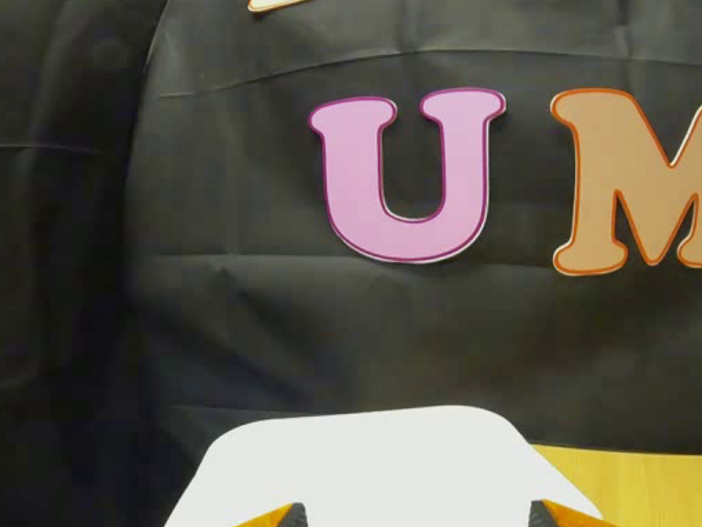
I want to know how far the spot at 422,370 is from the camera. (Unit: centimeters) Approximately 71.2 cm.
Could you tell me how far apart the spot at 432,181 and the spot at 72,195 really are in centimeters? Approximately 60.5 cm.
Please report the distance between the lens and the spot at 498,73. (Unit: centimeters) Approximately 55.9 cm.
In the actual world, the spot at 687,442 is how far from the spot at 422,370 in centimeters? Approximately 51.2 cm.
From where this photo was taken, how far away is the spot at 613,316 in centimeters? Approximately 55.7 cm.
